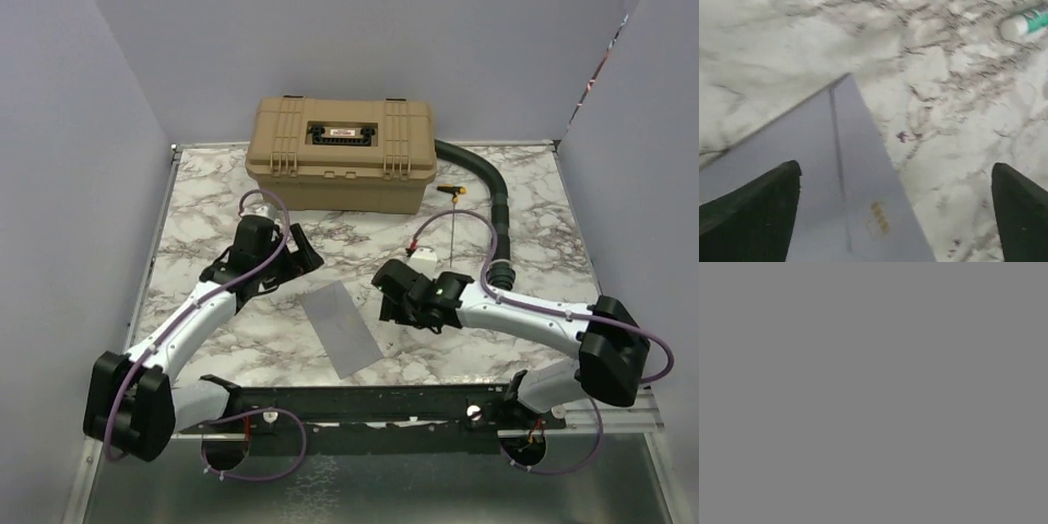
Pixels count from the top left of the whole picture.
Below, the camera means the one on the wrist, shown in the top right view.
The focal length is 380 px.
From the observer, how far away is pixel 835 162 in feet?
0.841

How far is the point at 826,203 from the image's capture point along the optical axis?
0.855 ft

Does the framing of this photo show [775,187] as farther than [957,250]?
No

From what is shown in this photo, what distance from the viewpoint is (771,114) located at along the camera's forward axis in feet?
0.739

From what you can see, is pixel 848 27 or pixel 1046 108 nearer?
pixel 848 27

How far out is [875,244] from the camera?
0.295 meters

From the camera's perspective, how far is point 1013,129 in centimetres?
36.4

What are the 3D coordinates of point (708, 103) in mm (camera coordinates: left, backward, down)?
(84, -205, -14)

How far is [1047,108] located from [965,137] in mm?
127

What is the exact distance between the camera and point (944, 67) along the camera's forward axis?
0.959 ft

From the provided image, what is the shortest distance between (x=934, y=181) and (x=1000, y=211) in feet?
0.618

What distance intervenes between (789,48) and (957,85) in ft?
0.469

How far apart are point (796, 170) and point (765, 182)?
0.026 m

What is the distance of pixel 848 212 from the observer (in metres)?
0.273

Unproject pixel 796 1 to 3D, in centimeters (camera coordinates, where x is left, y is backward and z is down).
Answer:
(4.3, -21.6, -7.2)

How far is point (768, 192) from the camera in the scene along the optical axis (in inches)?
4.65

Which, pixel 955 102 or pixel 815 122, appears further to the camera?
pixel 955 102

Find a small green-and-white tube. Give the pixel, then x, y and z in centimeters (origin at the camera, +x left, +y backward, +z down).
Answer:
(1034,22), at (-13.6, -31.1, -9.3)
